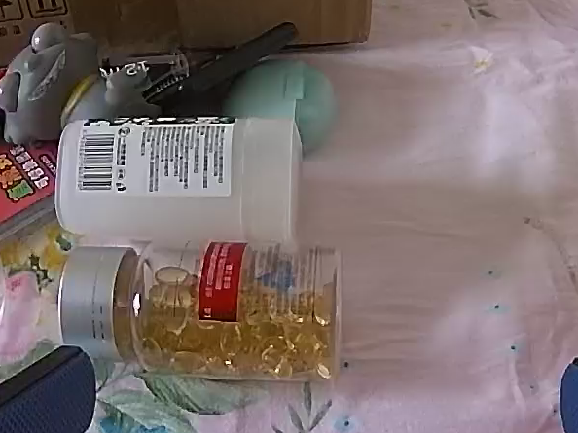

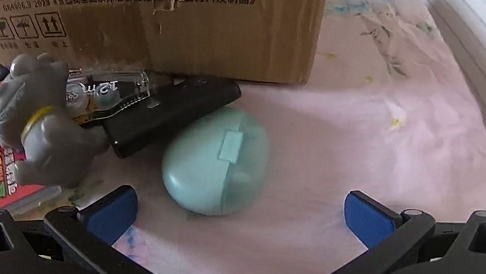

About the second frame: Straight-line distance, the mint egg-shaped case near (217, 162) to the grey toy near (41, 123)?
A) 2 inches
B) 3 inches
B) 3 inches
